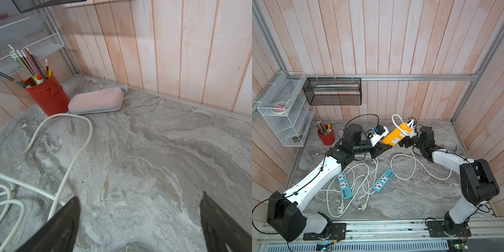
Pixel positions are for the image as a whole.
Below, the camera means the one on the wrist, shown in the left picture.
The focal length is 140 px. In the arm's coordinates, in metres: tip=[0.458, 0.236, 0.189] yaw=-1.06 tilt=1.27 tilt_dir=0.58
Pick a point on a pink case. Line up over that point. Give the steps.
Pink case: at (96, 102)
Spot straight below the gripper: (164, 245)
Gap right in the picture ≈ -0.167 m
Gap up in the picture ≈ 0.313 m
Picture right, in the arm's axes = (cos(yaw), sin(yaw)) = (cos(-1.06), sin(-1.06)) = (0.489, -0.872)
Picture up, in the arm's axes = (-sin(yaw), cos(yaw)) = (0.872, 0.489)
Move = gap right × picture right + gap up × picture up = -0.167 × (0.489, -0.872) + 0.313 × (0.872, 0.489) = (0.191, 0.299) m
Goal = tip + move = (0.458, 0.236) + (0.191, 0.299) = (0.649, 0.535) m
Distance to move = √(0.191² + 0.299²) = 0.355 m
Lined up already (within 0.02 m)? 0.355 ≥ 0.02, so no
